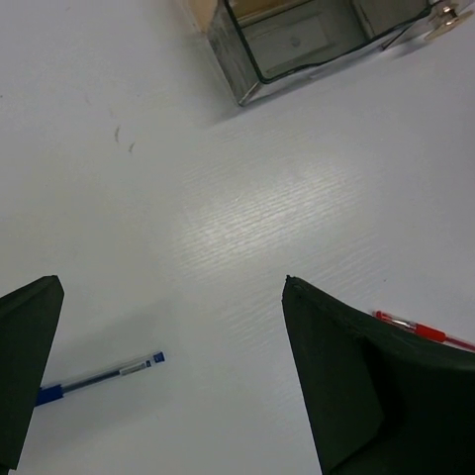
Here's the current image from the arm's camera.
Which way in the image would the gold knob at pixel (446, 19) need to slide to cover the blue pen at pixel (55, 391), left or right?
left
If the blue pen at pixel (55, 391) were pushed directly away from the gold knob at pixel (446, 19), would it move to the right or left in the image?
left
